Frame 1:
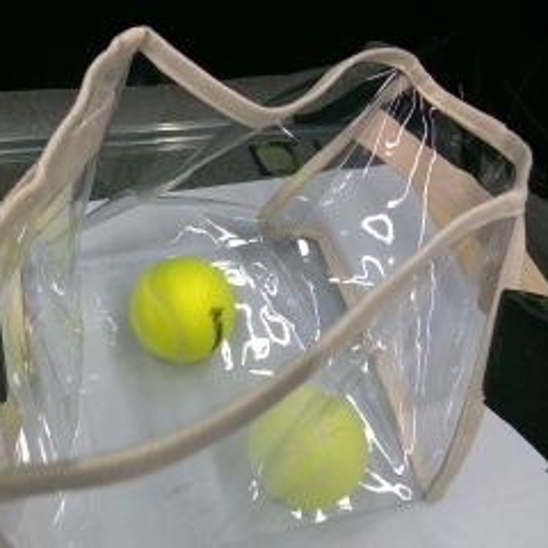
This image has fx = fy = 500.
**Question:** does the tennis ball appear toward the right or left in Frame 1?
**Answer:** left

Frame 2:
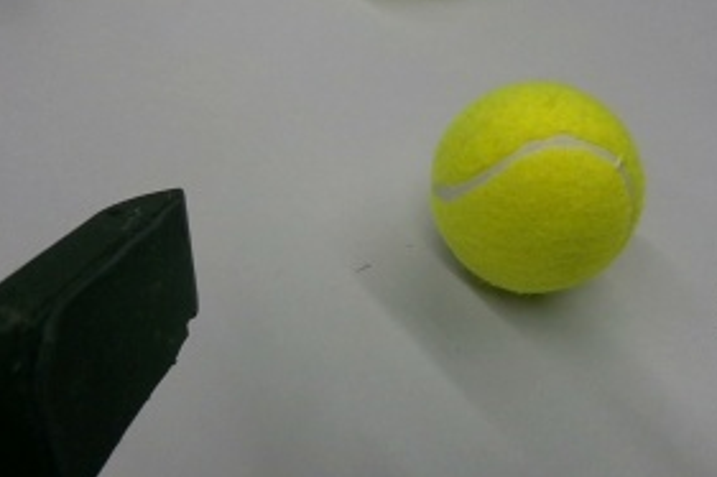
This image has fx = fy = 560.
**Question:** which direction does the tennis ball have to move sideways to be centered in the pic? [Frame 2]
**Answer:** left

